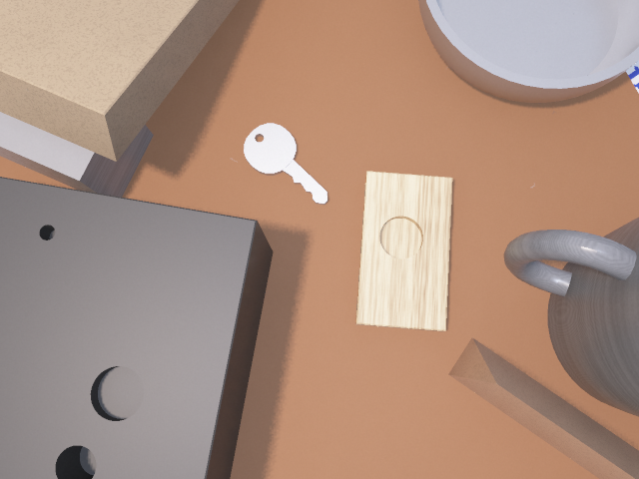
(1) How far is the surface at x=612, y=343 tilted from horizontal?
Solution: Around 88 deg
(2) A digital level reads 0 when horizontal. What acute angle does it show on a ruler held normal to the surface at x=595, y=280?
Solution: Around 2 deg
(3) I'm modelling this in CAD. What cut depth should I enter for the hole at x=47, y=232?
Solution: Around 7 mm
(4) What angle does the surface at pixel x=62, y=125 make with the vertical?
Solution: Around 21 deg
